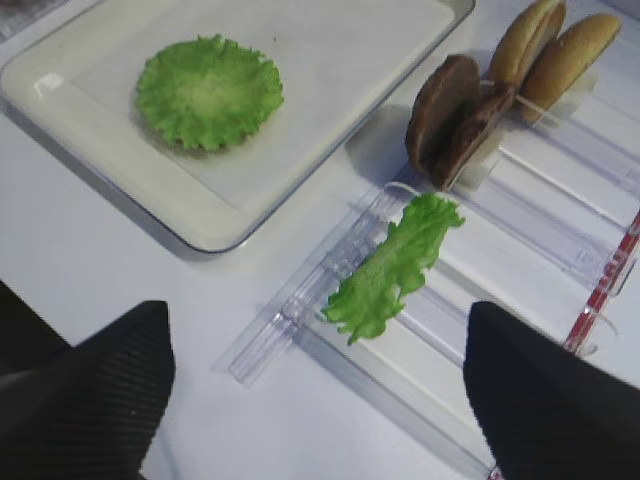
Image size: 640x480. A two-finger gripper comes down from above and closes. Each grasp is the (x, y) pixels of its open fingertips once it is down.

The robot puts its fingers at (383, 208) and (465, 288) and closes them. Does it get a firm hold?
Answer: Yes

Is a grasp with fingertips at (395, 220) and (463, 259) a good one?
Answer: Yes

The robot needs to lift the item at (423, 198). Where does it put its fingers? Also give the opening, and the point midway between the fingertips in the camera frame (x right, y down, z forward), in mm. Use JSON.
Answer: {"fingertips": [[393, 216], [451, 285]], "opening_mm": 52, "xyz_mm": [58, 14, 285]}

